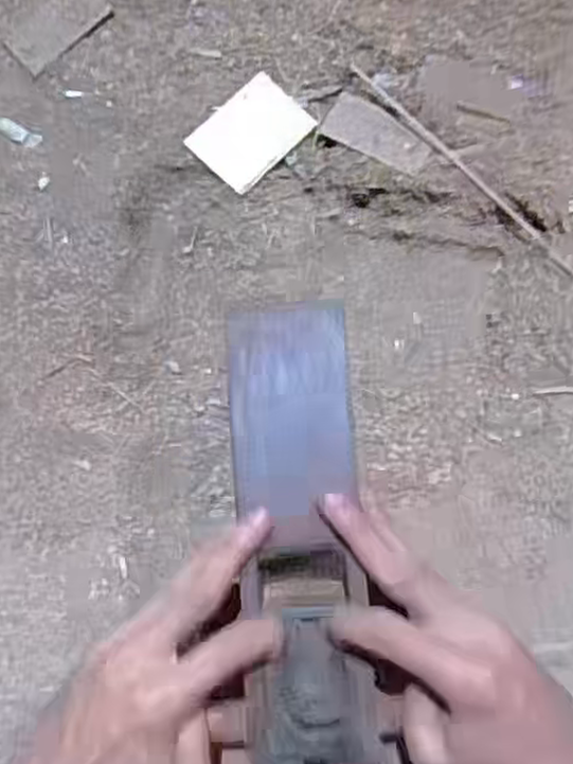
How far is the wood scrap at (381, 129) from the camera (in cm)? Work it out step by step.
Opposite edges: (328, 111), (430, 158)
Actual size ≈ 7.7 cm
Apparent size = √((430 − 328)² + (158 − 111)²) = 112 px
Focal length ≈ 770 px
Depth = focal length × actual size / apparent size = 770 × 7.7 / 112 = 52.9 cm
